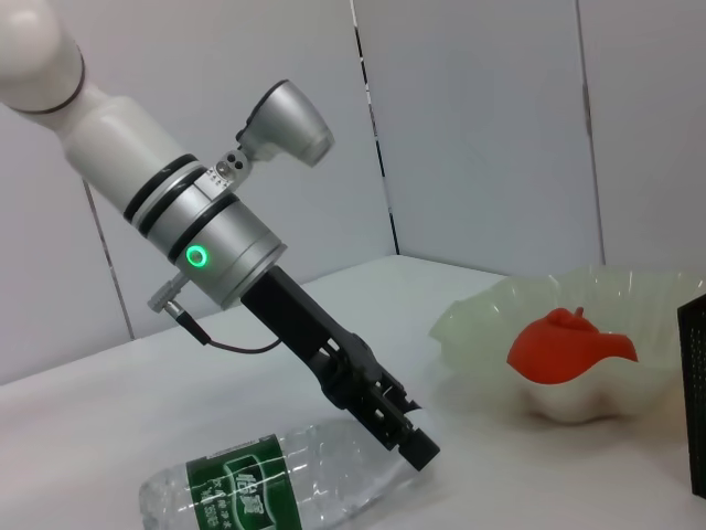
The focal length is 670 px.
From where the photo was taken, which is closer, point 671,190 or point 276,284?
point 276,284

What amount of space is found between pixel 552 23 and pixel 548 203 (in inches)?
6.99

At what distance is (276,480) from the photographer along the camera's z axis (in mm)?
372

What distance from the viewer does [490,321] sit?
55.9cm

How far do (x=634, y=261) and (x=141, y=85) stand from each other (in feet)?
1.956

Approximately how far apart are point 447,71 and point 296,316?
498 mm

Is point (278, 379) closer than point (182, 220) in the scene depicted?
No

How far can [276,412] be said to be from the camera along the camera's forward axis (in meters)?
0.561

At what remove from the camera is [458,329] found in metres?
0.544

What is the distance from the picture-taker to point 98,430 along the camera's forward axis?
0.597m

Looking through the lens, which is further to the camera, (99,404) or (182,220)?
(99,404)

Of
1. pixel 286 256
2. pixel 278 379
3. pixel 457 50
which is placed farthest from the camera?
pixel 286 256

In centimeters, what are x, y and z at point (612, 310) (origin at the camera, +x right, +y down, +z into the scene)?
(21.0, 3.7, 56.0)

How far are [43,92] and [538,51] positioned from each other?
465 mm

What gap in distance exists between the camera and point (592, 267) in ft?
1.874

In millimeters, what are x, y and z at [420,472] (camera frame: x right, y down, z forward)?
(39, 133, 435)

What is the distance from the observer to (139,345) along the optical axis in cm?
81.3

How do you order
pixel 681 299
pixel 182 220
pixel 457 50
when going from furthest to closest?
pixel 457 50, pixel 681 299, pixel 182 220

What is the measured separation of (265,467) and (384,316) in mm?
384

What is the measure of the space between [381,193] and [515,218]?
0.278m

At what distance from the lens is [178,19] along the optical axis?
0.826m

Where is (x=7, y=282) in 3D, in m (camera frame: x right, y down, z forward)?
(-0.409, 0.018, 0.782)

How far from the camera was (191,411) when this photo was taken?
0.597m
